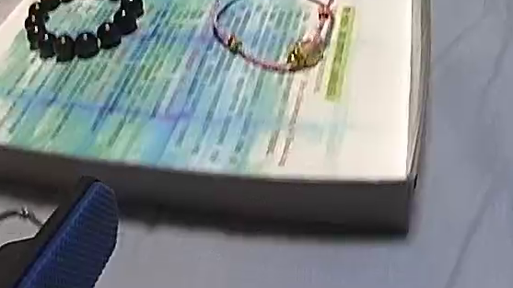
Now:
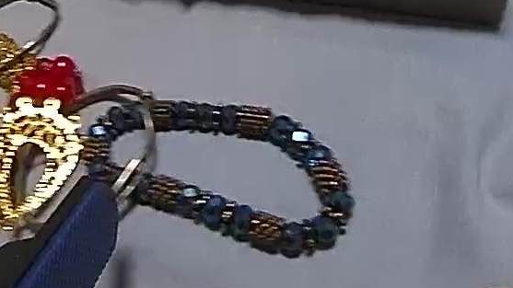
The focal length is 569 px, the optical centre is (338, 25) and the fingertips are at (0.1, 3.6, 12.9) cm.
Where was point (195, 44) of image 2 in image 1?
[160, 270]
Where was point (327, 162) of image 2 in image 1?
out of view
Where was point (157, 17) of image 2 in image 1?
[128, 239]
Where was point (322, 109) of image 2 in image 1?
out of view
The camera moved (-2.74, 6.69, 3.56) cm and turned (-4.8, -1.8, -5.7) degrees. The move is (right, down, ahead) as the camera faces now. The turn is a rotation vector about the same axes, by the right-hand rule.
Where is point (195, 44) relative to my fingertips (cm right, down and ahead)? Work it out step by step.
Match in image 1: (160, 270)
Lens distortion: too large to triangulate
Depth ≈ 17.9 cm
Right of the camera = (x - centre x) × depth / focal length = (195 - 338) × 17.9 / 569 = -4.5 cm
Down from the camera = (y - centre y) × depth / focal length = (44 - 25) × 17.9 / 569 = 0.6 cm
Offset = (right, down, depth) - fingertips = (-4.5, 0.6, 17.9) - (0.1, 3.6, 12.9) = (-4.6, -3.0, 5.0) cm
Would the fingertips close on that exact spot? no
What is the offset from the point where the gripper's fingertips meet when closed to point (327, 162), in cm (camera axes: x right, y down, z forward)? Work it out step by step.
Match in image 1: out of view, so can't triangulate
Depth ≈ 14.2 cm
Right of the camera = (x - centre x) × depth / focal length = (327 - 338) × 14.2 / 569 = -0.3 cm
Down from the camera = (y - centre y) × depth / focal length = (162 - 25) × 14.2 / 569 = 3.4 cm
Offset = (right, down, depth) - fingertips = (-0.3, 3.4, 14.2) - (0.1, 3.6, 12.9) = (-0.4, -0.2, 1.3) cm
Would the fingertips close on that exact spot? maybe
